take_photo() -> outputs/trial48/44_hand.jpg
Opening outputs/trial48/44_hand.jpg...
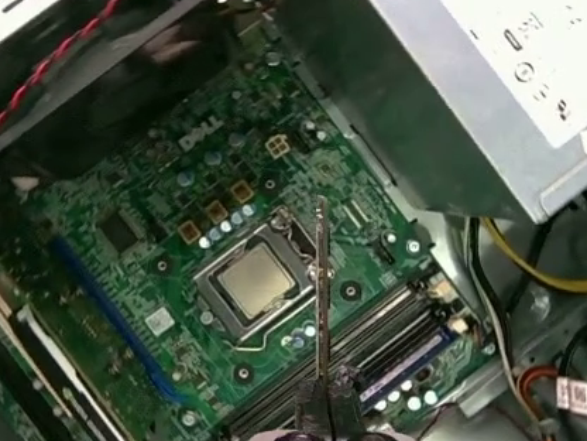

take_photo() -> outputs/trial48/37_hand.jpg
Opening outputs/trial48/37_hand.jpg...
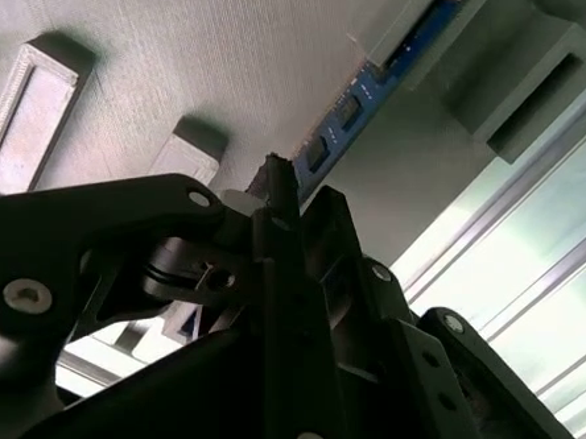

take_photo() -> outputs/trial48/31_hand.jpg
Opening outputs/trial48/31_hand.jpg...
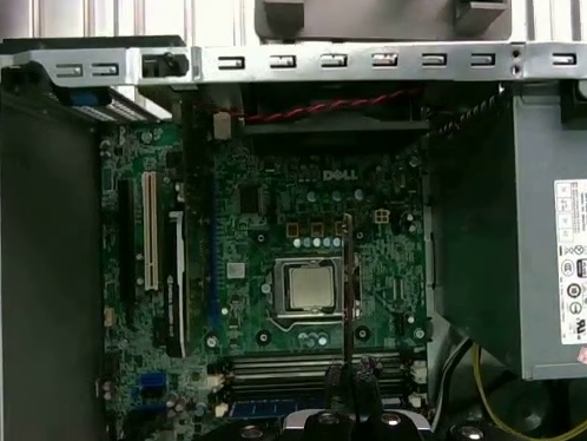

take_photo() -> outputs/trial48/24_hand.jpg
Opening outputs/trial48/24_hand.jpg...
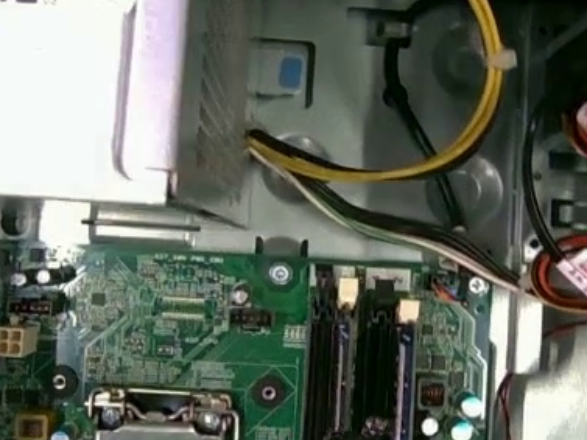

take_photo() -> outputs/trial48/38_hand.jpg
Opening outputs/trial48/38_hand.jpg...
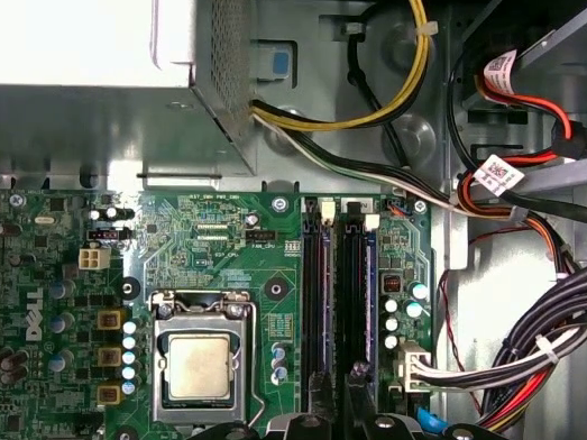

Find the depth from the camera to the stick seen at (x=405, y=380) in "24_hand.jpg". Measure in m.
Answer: 0.211 m from the camera.
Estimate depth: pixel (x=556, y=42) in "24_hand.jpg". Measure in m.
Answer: Pixel (x=556, y=42) in "24_hand.jpg" sits about 0.224 m away.
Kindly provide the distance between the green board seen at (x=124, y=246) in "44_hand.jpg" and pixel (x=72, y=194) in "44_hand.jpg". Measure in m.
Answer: Around 0.041 m, point to point.
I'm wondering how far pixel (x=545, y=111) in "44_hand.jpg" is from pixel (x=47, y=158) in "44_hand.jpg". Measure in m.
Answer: Just about 0.184 m.
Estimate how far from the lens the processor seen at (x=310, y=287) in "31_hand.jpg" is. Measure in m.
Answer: It's about 0.353 m away.
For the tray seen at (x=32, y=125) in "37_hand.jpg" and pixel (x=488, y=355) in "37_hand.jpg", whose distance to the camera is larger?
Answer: The farther one is the tray seen at (x=32, y=125) in "37_hand.jpg".
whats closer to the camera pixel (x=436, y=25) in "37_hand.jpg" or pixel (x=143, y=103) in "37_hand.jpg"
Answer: Looks like pixel (x=436, y=25) in "37_hand.jpg".
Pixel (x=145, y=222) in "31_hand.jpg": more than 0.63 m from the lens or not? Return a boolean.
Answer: false
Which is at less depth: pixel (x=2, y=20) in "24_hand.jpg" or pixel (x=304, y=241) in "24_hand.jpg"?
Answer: Should be pixel (x=2, y=20) in "24_hand.jpg".
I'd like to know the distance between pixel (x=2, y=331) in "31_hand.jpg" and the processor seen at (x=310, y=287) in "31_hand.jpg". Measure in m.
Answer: Looks like 0.199 m.
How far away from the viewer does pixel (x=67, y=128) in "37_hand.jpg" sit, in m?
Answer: I'd say 0.164 m.
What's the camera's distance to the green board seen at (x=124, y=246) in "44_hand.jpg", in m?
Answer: Close to 0.311 m.
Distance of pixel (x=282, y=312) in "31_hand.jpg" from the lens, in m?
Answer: The camera is 0.354 m from pixel (x=282, y=312) in "31_hand.jpg".
